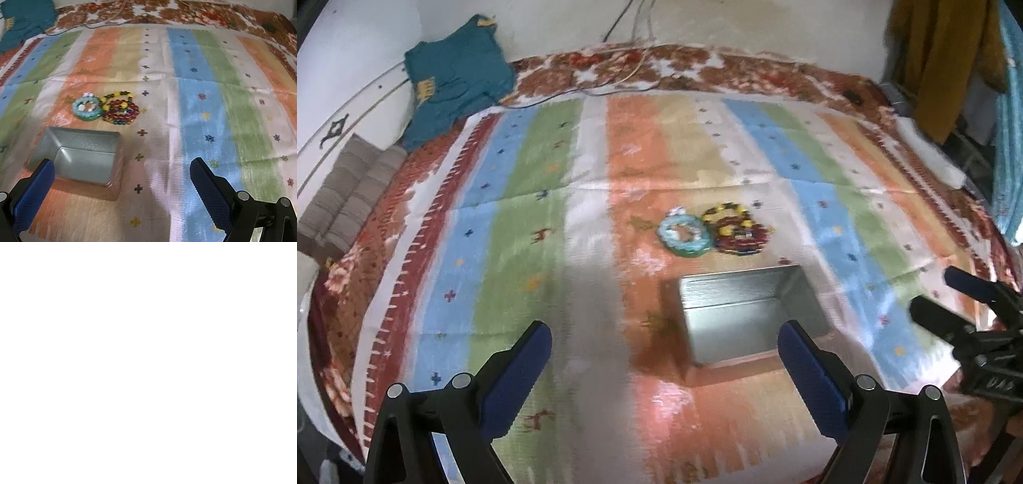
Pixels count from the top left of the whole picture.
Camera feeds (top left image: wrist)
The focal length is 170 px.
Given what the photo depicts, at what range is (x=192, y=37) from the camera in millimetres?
618

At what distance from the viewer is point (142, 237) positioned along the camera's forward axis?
0.204 metres

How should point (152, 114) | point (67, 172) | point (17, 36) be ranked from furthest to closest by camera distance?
point (17, 36)
point (152, 114)
point (67, 172)

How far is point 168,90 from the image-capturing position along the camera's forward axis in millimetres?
409

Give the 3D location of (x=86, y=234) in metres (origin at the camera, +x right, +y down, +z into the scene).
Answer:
(-0.087, 0.172, 0.204)

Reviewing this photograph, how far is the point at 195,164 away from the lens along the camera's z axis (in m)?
0.112

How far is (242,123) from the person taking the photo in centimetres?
35.6

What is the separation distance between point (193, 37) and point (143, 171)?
0.572 metres

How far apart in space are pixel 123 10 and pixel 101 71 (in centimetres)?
56.2

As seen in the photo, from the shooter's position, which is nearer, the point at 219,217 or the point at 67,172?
the point at 219,217

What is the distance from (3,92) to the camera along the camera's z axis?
422 millimetres

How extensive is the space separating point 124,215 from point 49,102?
332 mm

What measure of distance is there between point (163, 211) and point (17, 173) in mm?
282

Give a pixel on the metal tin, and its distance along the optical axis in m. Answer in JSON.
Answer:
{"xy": [81, 158], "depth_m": 0.296}

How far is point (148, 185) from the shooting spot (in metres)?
0.261

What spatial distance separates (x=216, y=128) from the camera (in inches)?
13.64

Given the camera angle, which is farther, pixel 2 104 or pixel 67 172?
pixel 2 104

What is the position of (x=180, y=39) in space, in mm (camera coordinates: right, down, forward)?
(131, -308, 597)
